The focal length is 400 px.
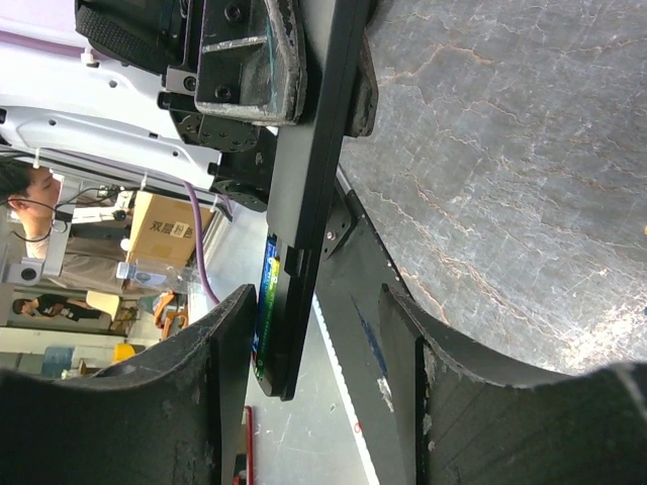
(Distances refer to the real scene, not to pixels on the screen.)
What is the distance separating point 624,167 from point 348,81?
21.3 cm

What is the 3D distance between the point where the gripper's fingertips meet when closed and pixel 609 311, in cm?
17.8

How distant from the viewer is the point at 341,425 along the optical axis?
1.271ft

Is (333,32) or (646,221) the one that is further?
(646,221)

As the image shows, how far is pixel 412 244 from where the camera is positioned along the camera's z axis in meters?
0.36

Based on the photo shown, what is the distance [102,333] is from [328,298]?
225.41 inches

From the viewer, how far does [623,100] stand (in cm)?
23.5

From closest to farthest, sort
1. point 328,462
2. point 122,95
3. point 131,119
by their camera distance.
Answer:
point 122,95, point 131,119, point 328,462

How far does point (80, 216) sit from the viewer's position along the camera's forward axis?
128.6 cm

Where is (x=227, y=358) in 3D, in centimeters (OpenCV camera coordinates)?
(-2.3, 2.9, 9.9)

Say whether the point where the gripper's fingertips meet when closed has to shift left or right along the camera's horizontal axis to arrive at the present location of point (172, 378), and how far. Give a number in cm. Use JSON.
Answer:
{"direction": "left", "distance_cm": 2.3}

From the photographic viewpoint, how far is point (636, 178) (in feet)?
0.72

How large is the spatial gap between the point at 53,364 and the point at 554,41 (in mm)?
5979

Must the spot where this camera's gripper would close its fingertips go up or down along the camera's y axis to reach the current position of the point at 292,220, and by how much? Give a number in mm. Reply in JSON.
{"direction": "up", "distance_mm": 25}

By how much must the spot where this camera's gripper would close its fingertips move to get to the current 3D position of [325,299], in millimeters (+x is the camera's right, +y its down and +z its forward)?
(6, 47, 309)

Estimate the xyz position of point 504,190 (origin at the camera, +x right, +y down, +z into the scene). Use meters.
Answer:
(0.136, -0.039, 0.291)

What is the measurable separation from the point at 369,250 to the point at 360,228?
0.03 m

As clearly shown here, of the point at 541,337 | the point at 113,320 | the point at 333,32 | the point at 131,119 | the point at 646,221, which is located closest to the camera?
the point at 333,32

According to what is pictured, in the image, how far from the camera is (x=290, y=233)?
113mm

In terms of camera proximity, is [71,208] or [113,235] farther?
[113,235]

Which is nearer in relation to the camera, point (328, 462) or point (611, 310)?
point (611, 310)

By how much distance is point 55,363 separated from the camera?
4.86 meters

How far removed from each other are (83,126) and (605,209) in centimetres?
42.5

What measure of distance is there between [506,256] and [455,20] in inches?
9.51

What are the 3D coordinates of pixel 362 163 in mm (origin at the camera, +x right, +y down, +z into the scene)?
(47, -93, 459)

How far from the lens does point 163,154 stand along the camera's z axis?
0.39 metres

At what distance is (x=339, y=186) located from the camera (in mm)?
483
